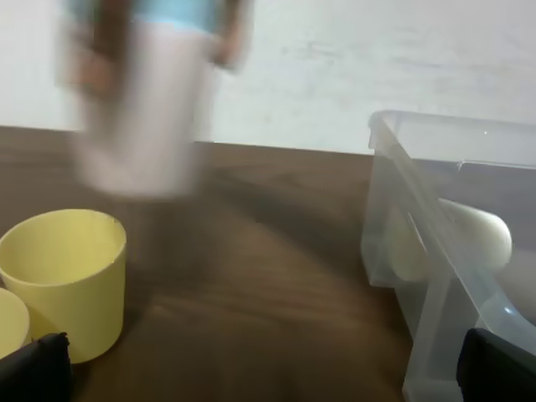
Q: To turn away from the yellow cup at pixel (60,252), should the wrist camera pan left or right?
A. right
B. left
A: A. right
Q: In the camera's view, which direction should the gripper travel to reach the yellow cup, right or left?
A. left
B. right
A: A. left
